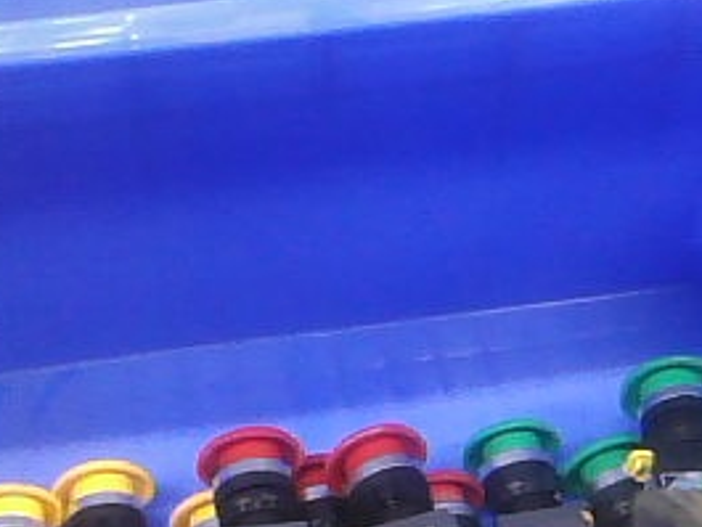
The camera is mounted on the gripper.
[request] Distance of the spot at pixel (316, 11) from camera < 70 centimetres?
A: Yes
B: No
[reply] A
[request] Guess how far the spot at pixel (33, 448) is from the lens.
A: 51.6 centimetres
B: 23.8 centimetres
C: 35.0 centimetres
[reply] A
[request] How far is the spot at pixel (504, 499) from where the picture was taken?
A: 24.6 centimetres
B: 47.6 centimetres
[reply] B
[request] From the camera, how far is the spot at pixel (239, 446)?
A: 25.3 centimetres
B: 44.9 centimetres
[reply] B
[request] What's the depth to the spot at pixel (319, 358)?
A: 80.4 centimetres
B: 55.3 centimetres
C: 170.2 centimetres
D: 117.0 centimetres
[reply] B
[request] Tell me the distance from the viewpoint to the spot at pixel (279, 242).
A: 52.2 centimetres
B: 80.2 centimetres
[reply] A
